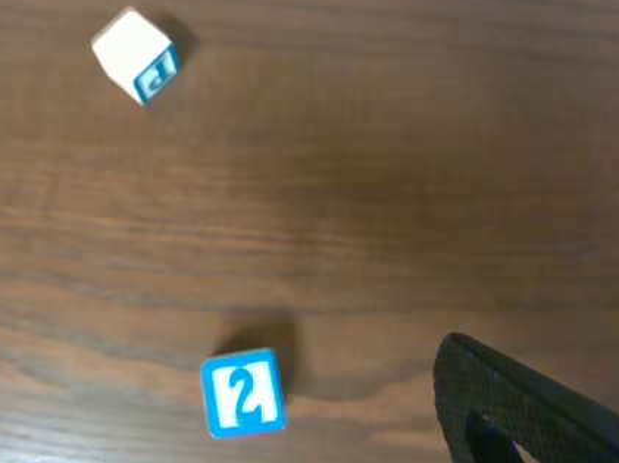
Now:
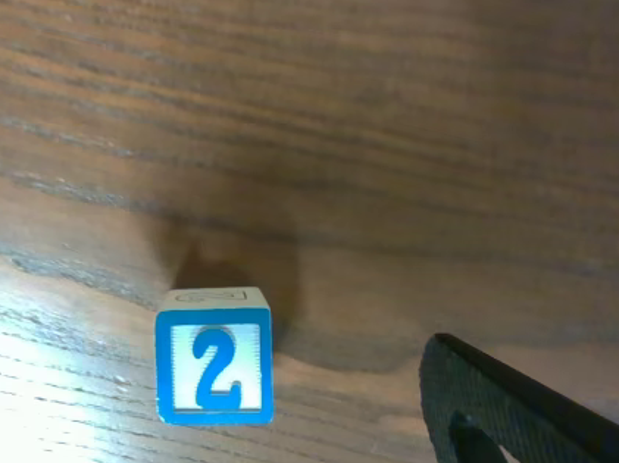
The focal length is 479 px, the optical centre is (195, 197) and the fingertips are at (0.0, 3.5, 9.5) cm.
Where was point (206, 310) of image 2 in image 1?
[234, 357]
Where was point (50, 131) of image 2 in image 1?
[120, 263]
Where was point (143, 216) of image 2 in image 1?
[185, 311]
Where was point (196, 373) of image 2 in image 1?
[232, 401]
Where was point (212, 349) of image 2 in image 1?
[240, 382]
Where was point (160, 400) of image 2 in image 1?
[210, 423]
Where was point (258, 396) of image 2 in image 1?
[273, 412]
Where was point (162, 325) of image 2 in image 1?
[206, 371]
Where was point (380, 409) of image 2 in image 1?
[369, 427]
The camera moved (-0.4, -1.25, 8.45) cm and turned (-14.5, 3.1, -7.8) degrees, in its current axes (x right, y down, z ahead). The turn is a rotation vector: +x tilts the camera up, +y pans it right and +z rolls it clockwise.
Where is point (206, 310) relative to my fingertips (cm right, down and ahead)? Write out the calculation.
In image 1: (234, 357)
Lens distortion: small
Corrected for the turn = (234, 357) rotated by (14.5, -3.1, 7.8) degrees = (194, 232)
Disparity in y = 232 - 310 = -78 px
Pixels from centre = 232 - 197 = 35 px
Depth = (focal length * move down - pixels from centre * move ahead) / disparity = (479 * (-1.25) - 35 * 8.45) / (-78) = (-598.75 - 295.75) / (-78) = -894.5 / (-78) = 11.5 cm
Right of the camera = (x - centre x) * depth / focal length = (206 - 195) * 11.5 / 479 = 0.3 cm
Down from the camera = (y - centre y) * depth / focal length = (310 - 197) * 11.5 / 479 = 2.7 cm
Offset = (right, down, depth) - fingertips = (0.3, 2.7, 11.5) - (0.0, 3.5, 9.5) = (0.3, -0.8, 2.0) cm
Would the fingertips close on that exact spot? no
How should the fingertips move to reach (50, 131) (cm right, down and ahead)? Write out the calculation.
In image 1: (120, 263)
Lens distortion: small
Corrected for the turn = (120, 263) rotated by (14.5, -3.1, 7.8) degrees = (93, 129)
Disparity in x = 93 - 50 = 43 px
Pixels from centre = 93 - 195 = -102 px
Depth = (focal length * move right - pixels from centre * move ahead) / disparity = (479 * (-0.4) - (-102) * 8.45) / 43 = (-191.6 - (-861.9)) / 43 = 670.3 / 43 = 15.6 cm
Right of the camera = (x - centre x) * depth / focal length = (50 - 195) * 15.6 / 479 = -4.7 cm
Down from the camera = (y - centre y) * depth / focal length = (131 - 197) * 15.6 / 479 = -2.1 cm
Offset = (right, down, depth) - fingertips = (-4.7, -2.1, 15.6) - (0.0, 3.5, 9.5) = (-4.7, -5.6, 6.1) cm
Would the fingertips close on that exact spot? no
